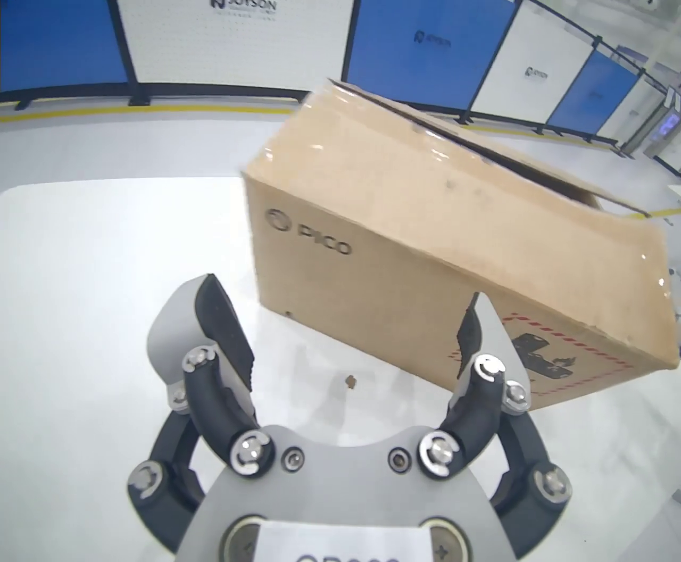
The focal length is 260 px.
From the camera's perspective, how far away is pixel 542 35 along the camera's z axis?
2129 mm

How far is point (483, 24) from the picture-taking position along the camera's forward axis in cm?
195.0

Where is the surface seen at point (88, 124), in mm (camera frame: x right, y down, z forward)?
(-1514, -916, 1358)

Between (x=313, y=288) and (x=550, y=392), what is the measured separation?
0.756 ft

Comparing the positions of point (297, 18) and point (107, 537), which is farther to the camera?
point (297, 18)

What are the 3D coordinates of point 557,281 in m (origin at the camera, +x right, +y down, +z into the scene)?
(0.138, 0.000, 0.161)

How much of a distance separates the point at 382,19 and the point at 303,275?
2478 mm

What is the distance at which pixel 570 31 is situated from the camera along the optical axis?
2138 mm

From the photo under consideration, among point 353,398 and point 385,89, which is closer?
point 353,398

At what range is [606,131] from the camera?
3.51m

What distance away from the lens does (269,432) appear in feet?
0.20

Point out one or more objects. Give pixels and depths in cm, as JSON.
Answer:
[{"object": "tabletop", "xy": [107, 256], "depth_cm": 28.3}, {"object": "box", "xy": [436, 229], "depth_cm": 16.3}]

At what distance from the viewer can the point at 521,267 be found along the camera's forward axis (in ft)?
0.53

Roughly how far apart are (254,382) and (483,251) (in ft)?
0.74

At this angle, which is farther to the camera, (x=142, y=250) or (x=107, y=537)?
(x=142, y=250)

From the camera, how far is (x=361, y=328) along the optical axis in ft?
0.79

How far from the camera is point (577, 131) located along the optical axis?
130.57 inches

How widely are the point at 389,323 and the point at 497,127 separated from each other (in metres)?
3.53
